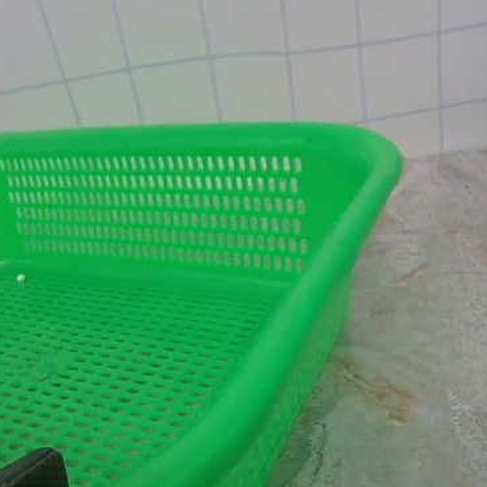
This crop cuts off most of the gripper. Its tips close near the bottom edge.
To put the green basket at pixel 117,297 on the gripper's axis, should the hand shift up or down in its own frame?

down

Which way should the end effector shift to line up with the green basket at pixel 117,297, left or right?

left

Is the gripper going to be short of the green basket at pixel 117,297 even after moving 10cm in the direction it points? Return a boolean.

true

